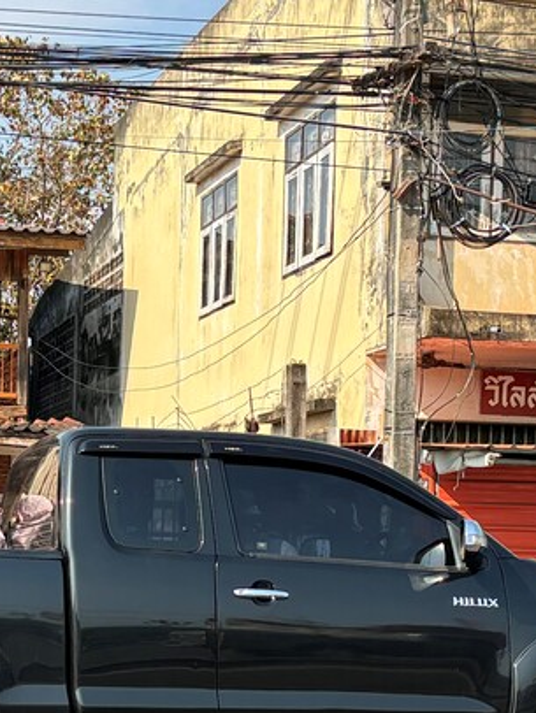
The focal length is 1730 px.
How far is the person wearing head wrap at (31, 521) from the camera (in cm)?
768.8
